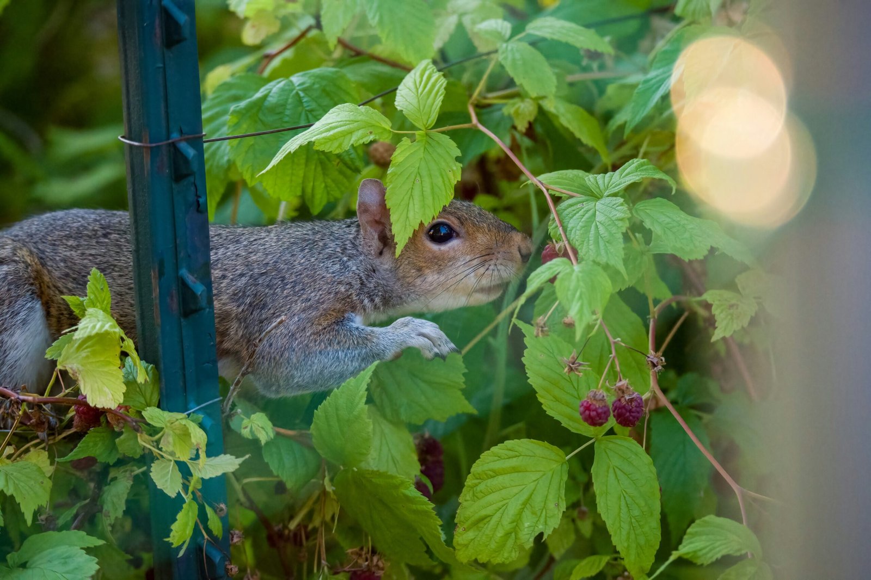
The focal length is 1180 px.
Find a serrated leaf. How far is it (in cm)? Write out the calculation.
Position in the image: (627, 500)
Edges: (613, 436), (644, 573)
Apparent span = √((644 − 613)² + (573 − 436)²) = 140 px
Physical span ≈ 7.9 cm
Depth = focal length × physical span / apparent span = 1180 × 7.9 / 140 = 66.6 cm
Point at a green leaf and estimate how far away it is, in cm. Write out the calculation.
Position in the image: (304, 160)
Edges: (290, 76), (295, 198)
Apparent span = √((295 − 290)² + (198 − 76)²) = 122 px
Physical span ≈ 8.1 cm
Depth = focal length × physical span / apparent span = 1180 × 8.1 / 122 = 78.3 cm
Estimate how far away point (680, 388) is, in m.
0.83
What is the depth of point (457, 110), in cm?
86.2
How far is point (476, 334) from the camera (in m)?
0.85
